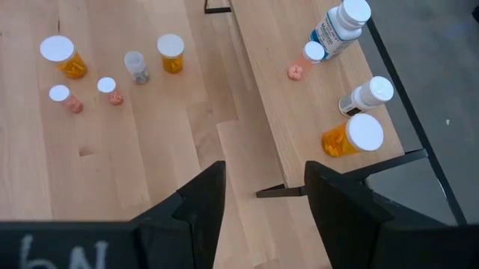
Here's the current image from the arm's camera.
Query: Moving the small bottle at pixel column 371, row 94 away from the photo's centre by pushing: which side is the pusher on, left or right?
Options: left | right
Result: left
Query: Which way should I slide the picture under the crop box to centre the small bottle at pixel column 371, row 94, left or right?
Options: left | right
Result: left
